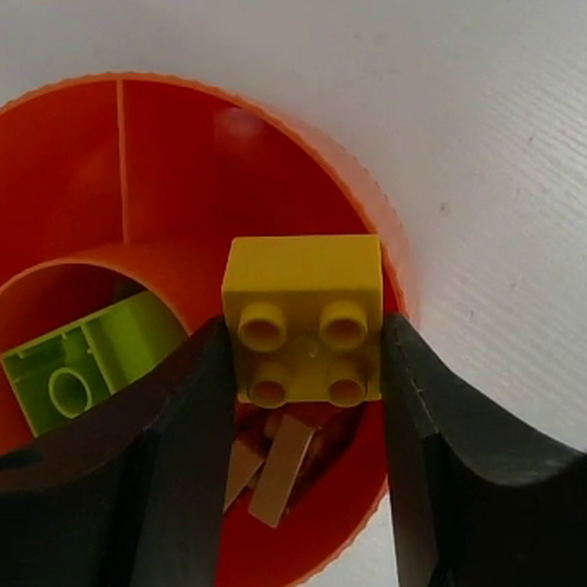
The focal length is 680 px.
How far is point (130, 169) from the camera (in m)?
0.170
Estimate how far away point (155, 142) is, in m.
0.179
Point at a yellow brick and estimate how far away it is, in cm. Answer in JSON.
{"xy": [302, 296], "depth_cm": 13.1}
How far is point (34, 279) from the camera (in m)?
0.156
